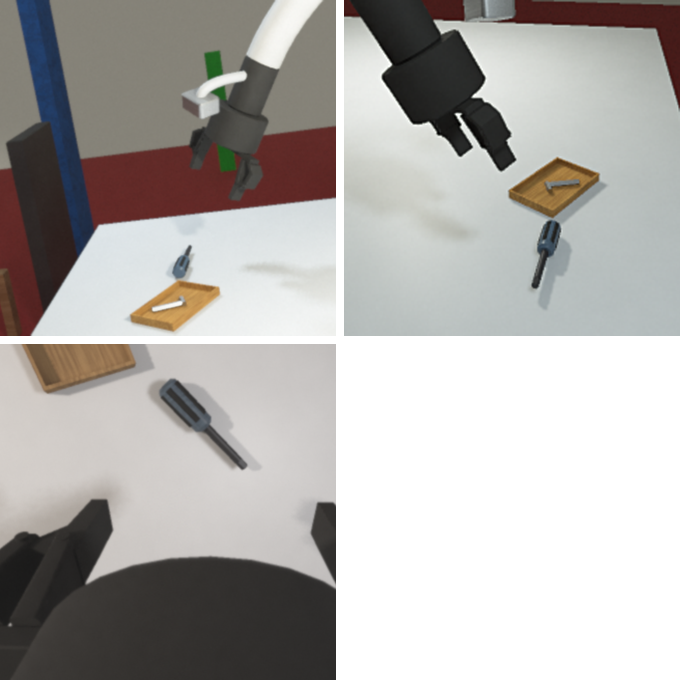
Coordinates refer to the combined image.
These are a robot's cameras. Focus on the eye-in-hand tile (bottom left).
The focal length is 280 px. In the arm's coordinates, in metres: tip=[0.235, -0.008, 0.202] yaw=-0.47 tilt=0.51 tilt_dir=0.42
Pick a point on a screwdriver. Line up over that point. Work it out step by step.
Screwdriver: at (195, 416)
Spot straight below the gripper: (164, 484)
Error right in the picture ≈ 0.023 m
Error up in the picture ≈ 0.061 m
Picture right, in the arm's axes = (cos(yaw), sin(yaw)) = (cos(-0.47), sin(-0.47)) = (0.892, -0.453)
Picture up, in the arm's axes = (-sin(yaw), cos(yaw)) = (0.453, 0.892)
Move = error right · picture right + error up · picture up = 0.023 · (0.892, -0.453) + 0.061 · (0.453, 0.892) = (0.048, 0.044) m
New position = tip + move = (0.235, -0.008) + (0.048, 0.044) = (0.283, 0.036) m
Distance to move = √(0.048² + 0.044²) = 0.065 m
Lined up before the move (within 0.02 m)? 0.065 ≥ 0.02, so no
